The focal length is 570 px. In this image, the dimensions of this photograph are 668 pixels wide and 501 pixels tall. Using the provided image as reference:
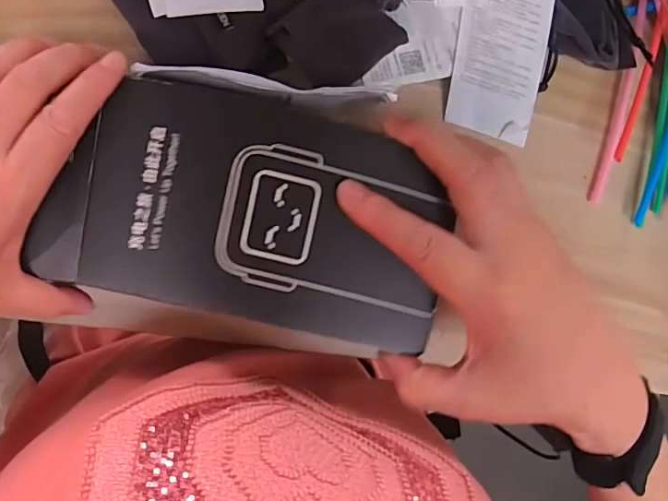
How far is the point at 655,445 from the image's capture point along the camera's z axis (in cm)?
26.0

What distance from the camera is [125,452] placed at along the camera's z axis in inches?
7.45

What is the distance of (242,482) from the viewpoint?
0.648 feet

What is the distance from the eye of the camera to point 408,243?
0.794ft

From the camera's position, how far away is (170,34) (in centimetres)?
27.5

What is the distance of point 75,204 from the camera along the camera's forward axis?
0.765ft

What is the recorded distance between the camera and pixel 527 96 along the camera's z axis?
30.8 centimetres

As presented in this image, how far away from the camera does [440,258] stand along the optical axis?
238 millimetres

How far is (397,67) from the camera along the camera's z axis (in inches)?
12.56
